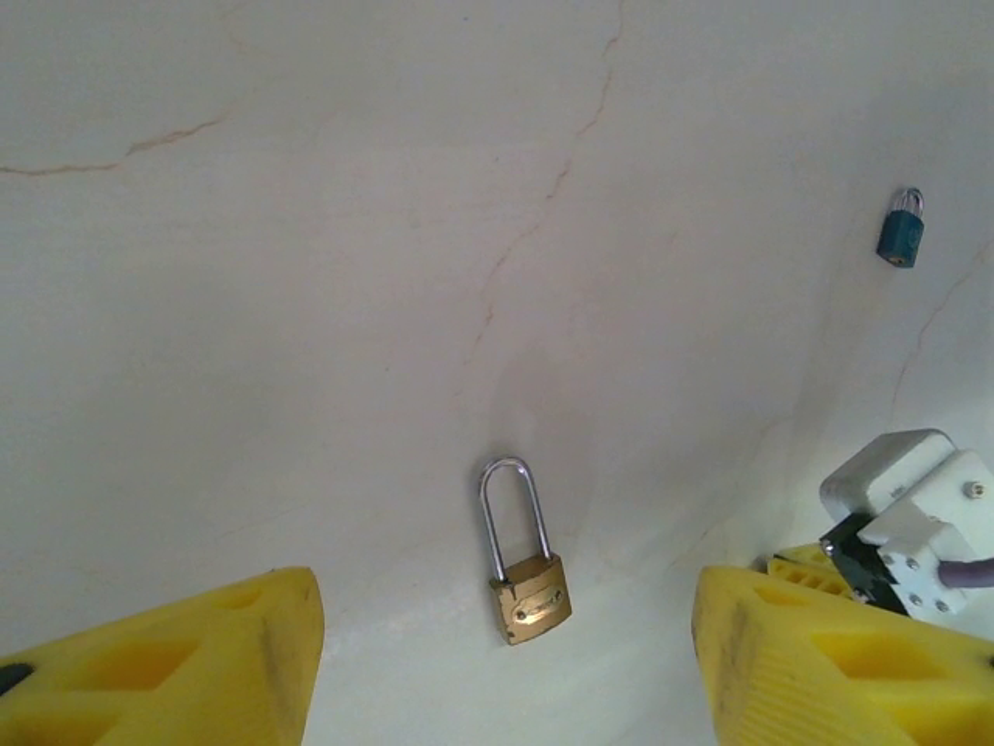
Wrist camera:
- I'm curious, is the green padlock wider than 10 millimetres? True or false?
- True.
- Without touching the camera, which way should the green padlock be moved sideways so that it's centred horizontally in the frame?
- Left.
